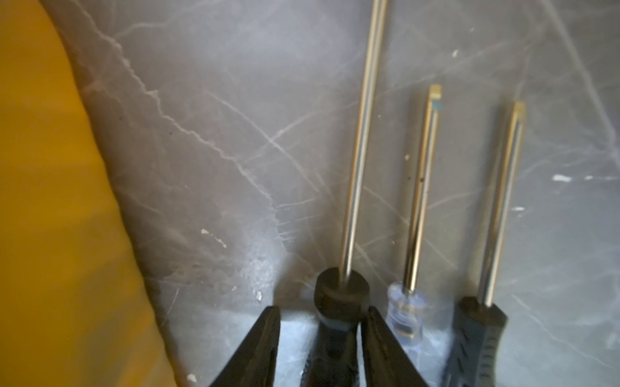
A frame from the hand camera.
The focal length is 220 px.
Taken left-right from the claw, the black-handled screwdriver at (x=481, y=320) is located 0.062 m right.
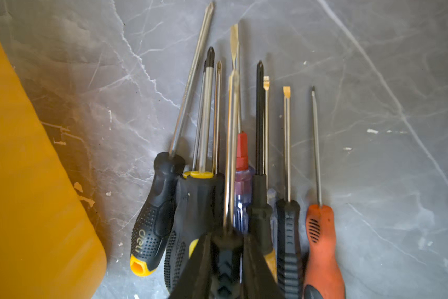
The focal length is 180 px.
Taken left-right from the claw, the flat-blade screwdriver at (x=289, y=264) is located 0.045 m right.
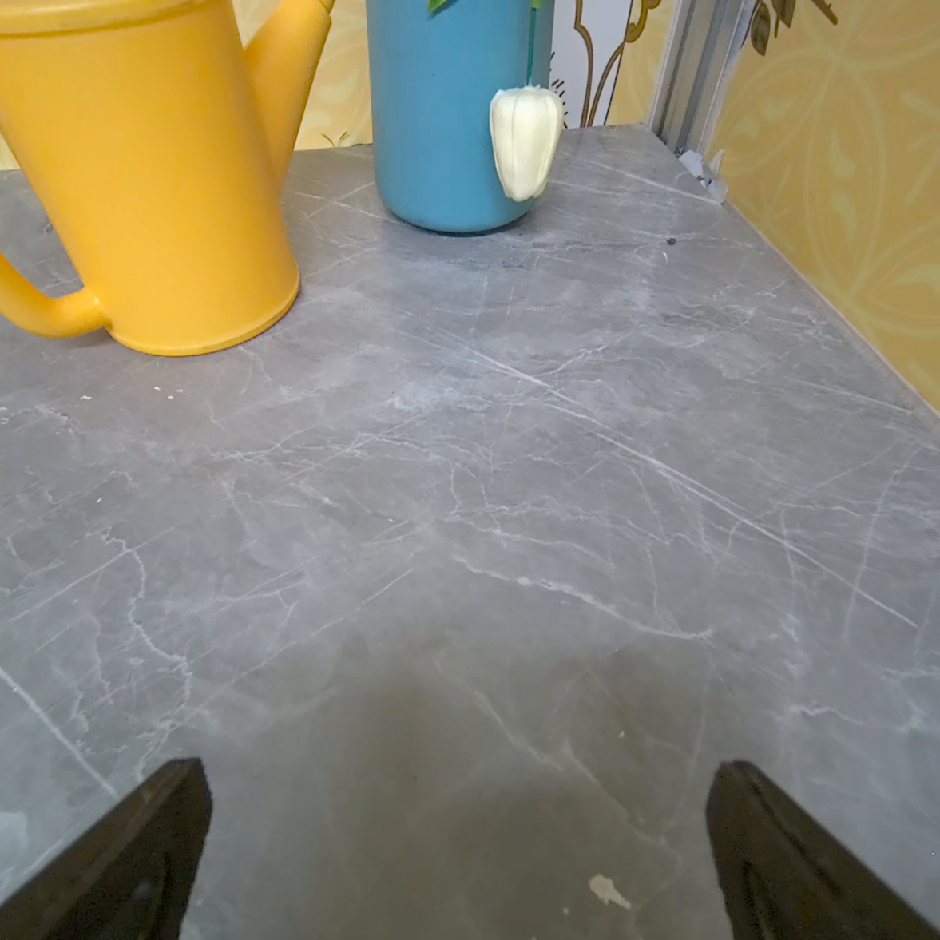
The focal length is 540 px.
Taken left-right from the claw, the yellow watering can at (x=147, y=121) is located 0.103 m left.
